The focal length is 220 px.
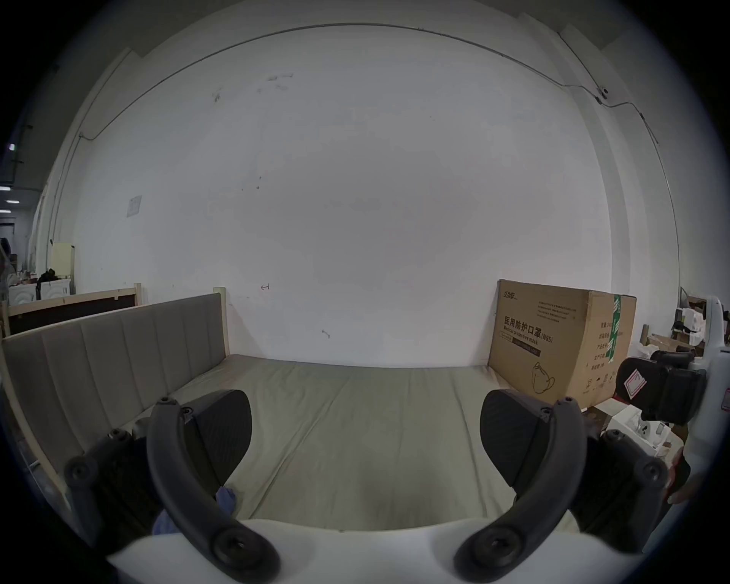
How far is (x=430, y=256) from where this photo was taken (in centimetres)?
104.3

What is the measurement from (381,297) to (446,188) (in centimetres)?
67.3

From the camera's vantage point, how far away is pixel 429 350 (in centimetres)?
109.1

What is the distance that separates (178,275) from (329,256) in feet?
3.304

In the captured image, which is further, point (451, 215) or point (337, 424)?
point (451, 215)

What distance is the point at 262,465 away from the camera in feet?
1.275

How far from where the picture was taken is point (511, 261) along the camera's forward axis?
1.043 meters

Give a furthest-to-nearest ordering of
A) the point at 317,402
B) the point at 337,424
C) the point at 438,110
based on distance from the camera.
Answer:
the point at 438,110, the point at 317,402, the point at 337,424

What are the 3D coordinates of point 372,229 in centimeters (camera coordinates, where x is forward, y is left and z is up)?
(102.6, -3.4, 31.0)

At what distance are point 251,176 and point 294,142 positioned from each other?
0.300 metres

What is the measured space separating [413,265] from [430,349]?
454 mm

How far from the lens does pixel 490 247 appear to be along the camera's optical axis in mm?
1037

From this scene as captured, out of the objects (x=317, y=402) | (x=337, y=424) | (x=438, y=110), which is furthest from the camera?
(x=438, y=110)

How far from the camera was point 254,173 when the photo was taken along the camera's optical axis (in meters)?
0.983

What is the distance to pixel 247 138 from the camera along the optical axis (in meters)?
0.953

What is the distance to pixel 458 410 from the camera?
0.680 m

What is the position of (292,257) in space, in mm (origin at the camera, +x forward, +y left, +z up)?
(1036, 363, 180)

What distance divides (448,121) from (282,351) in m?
1.631

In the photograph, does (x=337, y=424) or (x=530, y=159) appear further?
(x=530, y=159)

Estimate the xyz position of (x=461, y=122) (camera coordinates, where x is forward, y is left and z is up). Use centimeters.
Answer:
(95.0, -57.4, 102.7)

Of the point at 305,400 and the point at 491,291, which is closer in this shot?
the point at 305,400

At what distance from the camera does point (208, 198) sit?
0.989m

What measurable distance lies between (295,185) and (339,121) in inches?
17.94
